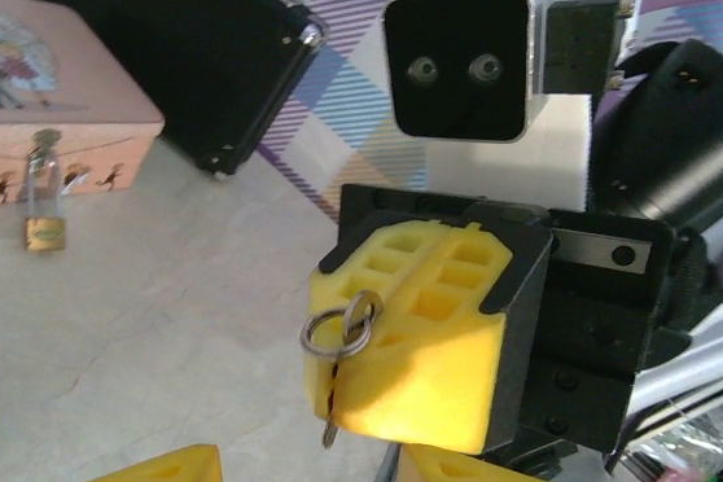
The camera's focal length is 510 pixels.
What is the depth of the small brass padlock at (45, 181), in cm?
40.0
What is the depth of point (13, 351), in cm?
34.8
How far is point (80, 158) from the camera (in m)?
0.439
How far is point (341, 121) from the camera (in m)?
0.730
